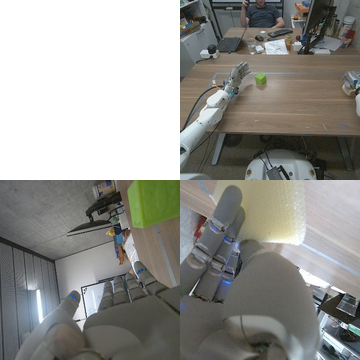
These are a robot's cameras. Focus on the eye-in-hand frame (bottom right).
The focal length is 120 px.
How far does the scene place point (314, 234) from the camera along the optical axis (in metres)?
0.27

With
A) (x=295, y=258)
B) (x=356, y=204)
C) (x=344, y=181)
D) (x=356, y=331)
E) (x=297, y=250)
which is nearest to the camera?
(x=344, y=181)

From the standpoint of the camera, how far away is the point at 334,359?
7.182 ft

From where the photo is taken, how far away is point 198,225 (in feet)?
2.71

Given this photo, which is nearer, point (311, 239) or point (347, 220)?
point (347, 220)

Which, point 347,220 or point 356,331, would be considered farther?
point 356,331

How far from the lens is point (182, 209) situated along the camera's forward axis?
1.922ft

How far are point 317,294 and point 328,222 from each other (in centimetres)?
255.5

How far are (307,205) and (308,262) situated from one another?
0.974ft

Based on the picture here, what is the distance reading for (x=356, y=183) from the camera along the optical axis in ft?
0.47

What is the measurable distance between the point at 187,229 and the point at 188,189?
0.50 metres

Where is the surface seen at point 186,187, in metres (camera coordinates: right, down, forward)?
(-0.229, -0.211, 0.306)

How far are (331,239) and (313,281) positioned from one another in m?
0.61

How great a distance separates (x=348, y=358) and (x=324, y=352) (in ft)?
1.24

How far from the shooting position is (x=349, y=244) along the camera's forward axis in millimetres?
254

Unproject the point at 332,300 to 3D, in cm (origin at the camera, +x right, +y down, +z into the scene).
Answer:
(48.5, 22.8, 113.2)

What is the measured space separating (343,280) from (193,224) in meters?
0.88

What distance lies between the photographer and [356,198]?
15.9 centimetres

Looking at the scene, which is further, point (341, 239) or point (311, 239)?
point (311, 239)

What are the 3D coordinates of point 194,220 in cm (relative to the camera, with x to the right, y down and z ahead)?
(-50.6, -31.4, 76.0)

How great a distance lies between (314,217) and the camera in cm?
22.0

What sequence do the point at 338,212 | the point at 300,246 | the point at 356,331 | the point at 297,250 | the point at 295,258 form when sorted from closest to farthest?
the point at 338,212 → the point at 300,246 → the point at 297,250 → the point at 295,258 → the point at 356,331

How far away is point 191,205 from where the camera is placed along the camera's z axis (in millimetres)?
440
